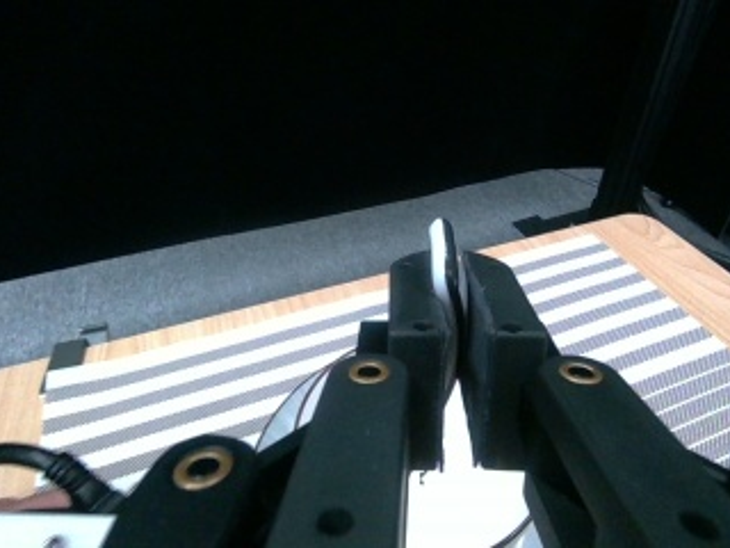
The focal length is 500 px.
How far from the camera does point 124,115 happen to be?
42.10 inches

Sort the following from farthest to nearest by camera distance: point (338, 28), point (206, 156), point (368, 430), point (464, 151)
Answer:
point (464, 151) > point (206, 156) > point (338, 28) > point (368, 430)

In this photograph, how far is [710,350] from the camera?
33.9 centimetres

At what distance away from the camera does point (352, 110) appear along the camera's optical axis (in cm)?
121.7

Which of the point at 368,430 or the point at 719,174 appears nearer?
the point at 368,430

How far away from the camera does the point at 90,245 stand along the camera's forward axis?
4.020ft

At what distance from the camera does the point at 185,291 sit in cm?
123.9

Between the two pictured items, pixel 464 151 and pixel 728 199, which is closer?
pixel 728 199

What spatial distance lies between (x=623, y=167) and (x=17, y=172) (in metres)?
1.403

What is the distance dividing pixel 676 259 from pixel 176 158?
1.051 metres

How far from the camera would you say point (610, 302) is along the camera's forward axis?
0.381 metres

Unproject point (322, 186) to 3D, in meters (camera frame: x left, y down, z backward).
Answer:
(0.109, -0.232, -1.319)

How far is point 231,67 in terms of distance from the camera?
1.073 meters

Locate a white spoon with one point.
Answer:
(439, 266)

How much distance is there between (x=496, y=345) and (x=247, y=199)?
1260 millimetres

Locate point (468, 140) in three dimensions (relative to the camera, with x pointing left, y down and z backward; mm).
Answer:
(-292, -373, -1369)

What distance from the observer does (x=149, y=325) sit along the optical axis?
115.9 centimetres

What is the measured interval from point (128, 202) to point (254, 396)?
101.3cm
